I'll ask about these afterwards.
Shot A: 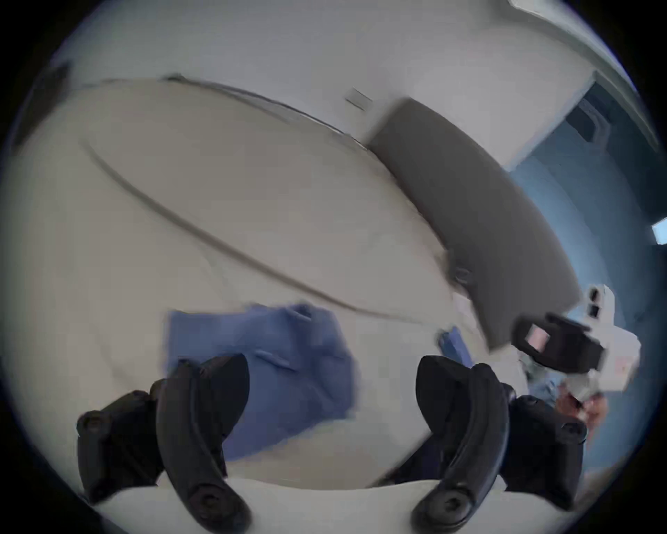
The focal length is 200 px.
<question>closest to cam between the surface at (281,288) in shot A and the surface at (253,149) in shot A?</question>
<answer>The surface at (281,288) in shot A</answer>
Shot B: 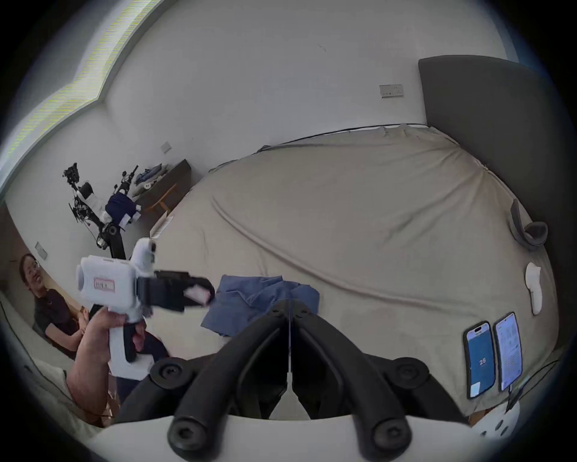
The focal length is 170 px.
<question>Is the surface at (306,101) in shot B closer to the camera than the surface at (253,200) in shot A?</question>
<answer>No</answer>
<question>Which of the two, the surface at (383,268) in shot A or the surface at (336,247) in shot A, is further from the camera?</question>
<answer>The surface at (383,268) in shot A</answer>
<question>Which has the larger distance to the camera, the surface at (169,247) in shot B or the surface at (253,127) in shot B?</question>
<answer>The surface at (253,127) in shot B</answer>
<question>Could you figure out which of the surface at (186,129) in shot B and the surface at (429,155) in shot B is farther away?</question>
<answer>The surface at (186,129) in shot B</answer>
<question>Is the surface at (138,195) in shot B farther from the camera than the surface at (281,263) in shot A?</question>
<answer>Yes</answer>
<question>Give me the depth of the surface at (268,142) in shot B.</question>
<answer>130.4 cm</answer>
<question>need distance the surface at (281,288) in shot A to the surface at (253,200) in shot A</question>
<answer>19.7 cm</answer>
